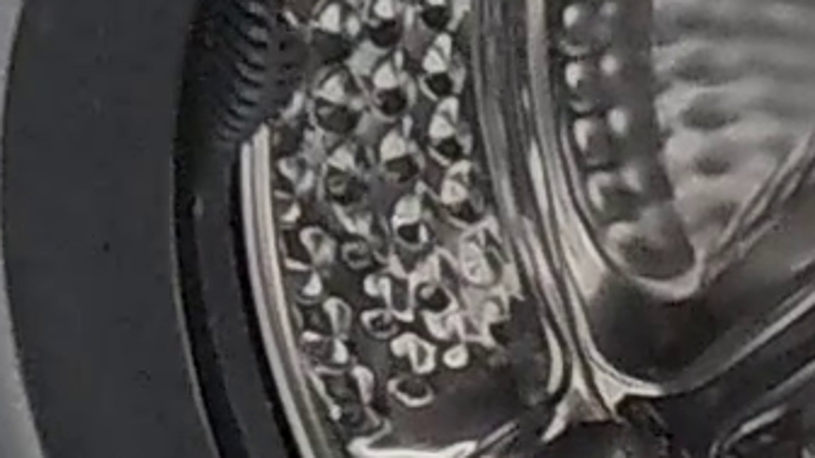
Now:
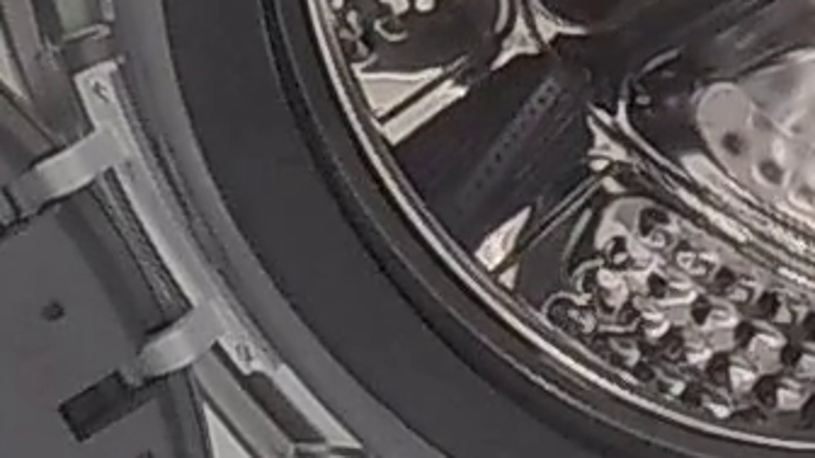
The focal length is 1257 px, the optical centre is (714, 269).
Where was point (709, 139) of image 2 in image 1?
out of view
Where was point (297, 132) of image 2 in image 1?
out of view
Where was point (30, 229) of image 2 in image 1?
out of view
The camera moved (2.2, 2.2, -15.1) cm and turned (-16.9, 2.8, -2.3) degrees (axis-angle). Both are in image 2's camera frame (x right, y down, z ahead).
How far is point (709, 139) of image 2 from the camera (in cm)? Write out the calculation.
Same point in image 1: out of view, so can't triangulate
Depth ~ 69.4 cm
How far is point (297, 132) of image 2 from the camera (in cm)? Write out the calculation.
Same point in image 1: out of view, so can't triangulate
Depth ~ 44.5 cm
